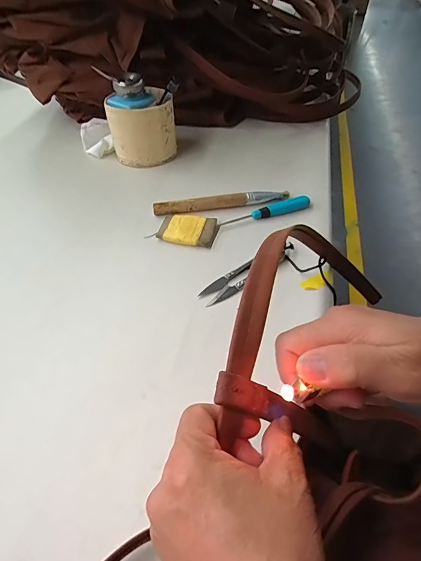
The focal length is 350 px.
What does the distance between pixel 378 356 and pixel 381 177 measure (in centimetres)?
183.7

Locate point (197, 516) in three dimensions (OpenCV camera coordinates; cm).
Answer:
(-0.5, 9.5, 14.2)

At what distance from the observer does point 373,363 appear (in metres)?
0.17

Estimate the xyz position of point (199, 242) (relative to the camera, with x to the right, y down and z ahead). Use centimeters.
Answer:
(-1.1, -4.1, 38.6)

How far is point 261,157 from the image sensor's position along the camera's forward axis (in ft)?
1.83

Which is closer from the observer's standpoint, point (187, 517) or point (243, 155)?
point (187, 517)

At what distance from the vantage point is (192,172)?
1.775 feet

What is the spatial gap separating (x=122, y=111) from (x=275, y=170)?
0.795 feet

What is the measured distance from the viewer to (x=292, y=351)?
0.653 feet

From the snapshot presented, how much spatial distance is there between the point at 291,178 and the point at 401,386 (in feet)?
1.45

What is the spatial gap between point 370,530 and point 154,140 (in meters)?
0.47

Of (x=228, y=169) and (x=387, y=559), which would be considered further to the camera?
(x=228, y=169)

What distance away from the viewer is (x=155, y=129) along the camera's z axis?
1.557ft

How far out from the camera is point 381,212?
1561mm

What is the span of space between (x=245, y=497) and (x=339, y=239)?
1.43 meters

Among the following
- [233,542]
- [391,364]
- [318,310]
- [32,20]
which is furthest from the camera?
[32,20]

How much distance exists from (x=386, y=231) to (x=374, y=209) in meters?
0.15

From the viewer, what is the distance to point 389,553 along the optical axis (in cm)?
19.1

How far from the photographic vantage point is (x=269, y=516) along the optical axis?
0.14 meters

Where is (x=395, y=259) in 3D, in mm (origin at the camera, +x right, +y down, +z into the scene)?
(719, -83, 1379)

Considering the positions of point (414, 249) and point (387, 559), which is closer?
point (387, 559)

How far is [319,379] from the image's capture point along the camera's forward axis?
17.7 cm

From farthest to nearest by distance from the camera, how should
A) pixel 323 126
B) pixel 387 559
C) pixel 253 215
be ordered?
pixel 323 126, pixel 253 215, pixel 387 559
